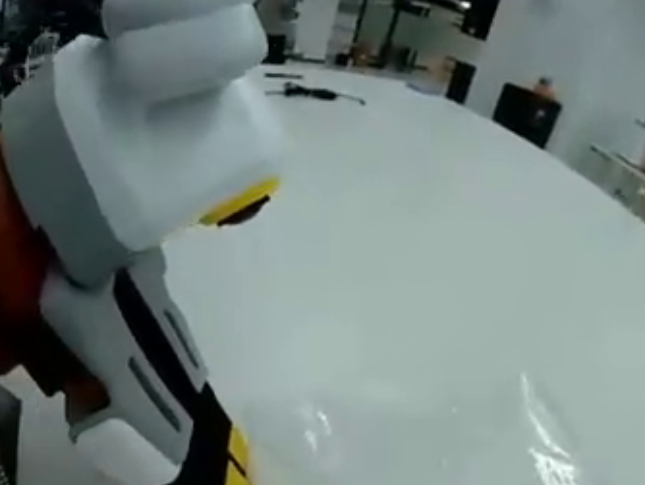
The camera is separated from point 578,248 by 21.9 in.
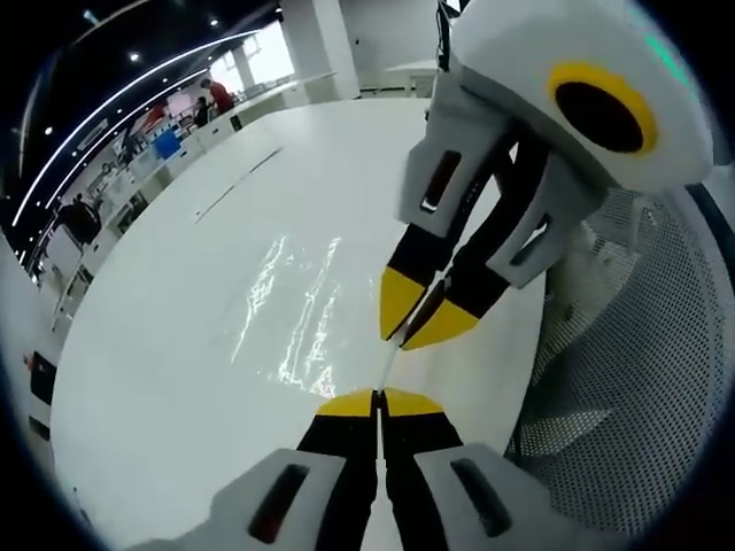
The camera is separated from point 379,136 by 17.6 in.
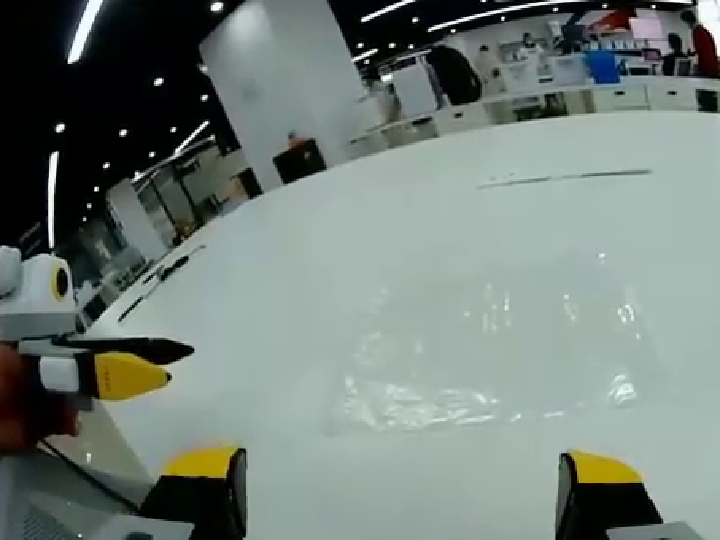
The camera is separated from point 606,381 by 6.4 in.
